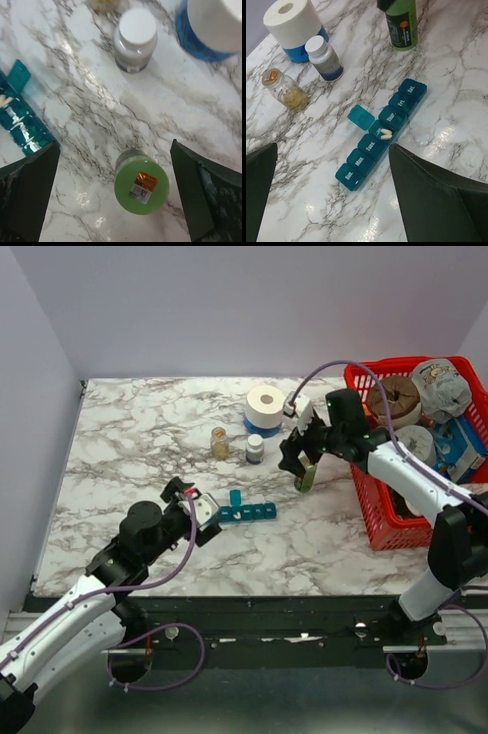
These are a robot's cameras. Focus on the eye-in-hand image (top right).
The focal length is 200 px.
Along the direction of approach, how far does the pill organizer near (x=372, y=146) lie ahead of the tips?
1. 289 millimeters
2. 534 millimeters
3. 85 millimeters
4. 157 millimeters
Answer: 3. 85 millimeters
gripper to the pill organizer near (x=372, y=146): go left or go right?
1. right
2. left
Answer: 1. right
